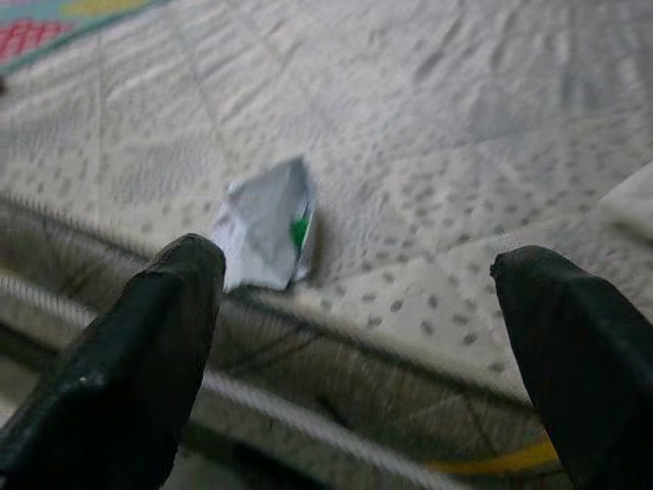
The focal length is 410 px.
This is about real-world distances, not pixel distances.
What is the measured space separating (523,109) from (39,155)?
441 millimetres

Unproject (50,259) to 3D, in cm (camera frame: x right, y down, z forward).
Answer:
(-20.2, 1.3, 30.1)

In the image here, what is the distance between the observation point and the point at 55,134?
384mm

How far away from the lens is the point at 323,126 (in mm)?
376

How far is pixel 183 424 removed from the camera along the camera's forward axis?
2.98 inches

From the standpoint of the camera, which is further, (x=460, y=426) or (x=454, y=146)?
(x=454, y=146)

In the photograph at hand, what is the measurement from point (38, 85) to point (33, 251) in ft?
0.85

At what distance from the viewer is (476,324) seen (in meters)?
0.23

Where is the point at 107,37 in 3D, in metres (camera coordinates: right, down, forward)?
(-0.299, -0.278, 0.562)

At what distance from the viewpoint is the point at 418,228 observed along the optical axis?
28.1cm

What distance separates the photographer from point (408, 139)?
0.36 meters

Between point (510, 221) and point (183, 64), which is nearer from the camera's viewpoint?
point (510, 221)

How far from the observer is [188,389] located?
7.8 centimetres

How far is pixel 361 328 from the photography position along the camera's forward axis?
22.8 cm

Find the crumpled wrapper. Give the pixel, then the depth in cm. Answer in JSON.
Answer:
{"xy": [266, 225], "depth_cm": 25.3}

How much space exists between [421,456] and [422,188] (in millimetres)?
180

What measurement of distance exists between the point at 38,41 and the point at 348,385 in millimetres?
620

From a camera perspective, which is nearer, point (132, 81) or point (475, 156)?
point (475, 156)
